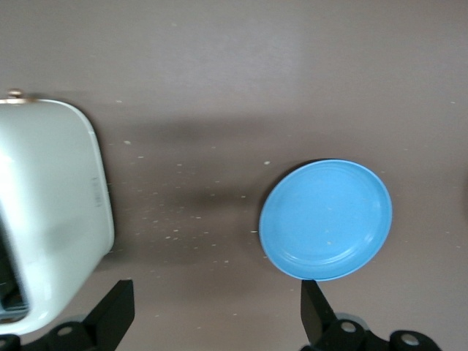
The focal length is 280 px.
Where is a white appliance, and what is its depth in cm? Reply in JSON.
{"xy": [44, 219], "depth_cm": 26.0}
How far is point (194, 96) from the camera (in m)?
0.376
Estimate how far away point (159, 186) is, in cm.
41.0
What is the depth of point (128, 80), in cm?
36.5
